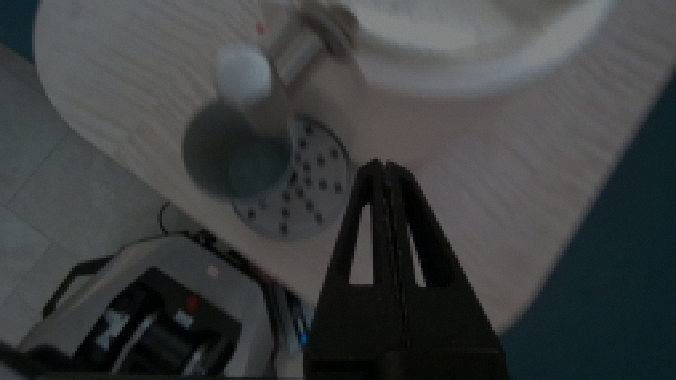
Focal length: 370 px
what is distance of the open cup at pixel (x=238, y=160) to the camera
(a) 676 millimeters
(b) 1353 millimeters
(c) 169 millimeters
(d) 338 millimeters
(d) 338 millimeters
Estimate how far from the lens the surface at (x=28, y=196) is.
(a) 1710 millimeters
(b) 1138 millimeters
(b) 1138 millimeters
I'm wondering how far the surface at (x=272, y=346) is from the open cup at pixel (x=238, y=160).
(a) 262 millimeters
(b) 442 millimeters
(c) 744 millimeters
(c) 744 millimeters
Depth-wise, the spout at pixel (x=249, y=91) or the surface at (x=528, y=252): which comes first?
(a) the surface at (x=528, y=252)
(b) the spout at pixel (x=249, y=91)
(b) the spout at pixel (x=249, y=91)
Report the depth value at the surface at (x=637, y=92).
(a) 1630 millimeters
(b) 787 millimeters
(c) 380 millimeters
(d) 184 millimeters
(c) 380 millimeters
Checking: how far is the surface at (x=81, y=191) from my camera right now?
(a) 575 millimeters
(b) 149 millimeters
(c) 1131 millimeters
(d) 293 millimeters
(c) 1131 millimeters
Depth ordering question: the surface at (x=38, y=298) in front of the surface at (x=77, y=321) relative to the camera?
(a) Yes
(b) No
(b) No
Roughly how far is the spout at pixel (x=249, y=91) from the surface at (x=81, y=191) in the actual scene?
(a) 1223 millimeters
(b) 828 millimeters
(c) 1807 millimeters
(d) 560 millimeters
(a) 1223 millimeters
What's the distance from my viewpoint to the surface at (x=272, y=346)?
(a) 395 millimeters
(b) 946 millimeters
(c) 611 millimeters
(b) 946 millimeters
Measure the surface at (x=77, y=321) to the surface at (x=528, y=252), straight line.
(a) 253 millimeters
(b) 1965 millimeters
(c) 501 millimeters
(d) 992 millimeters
(d) 992 millimeters
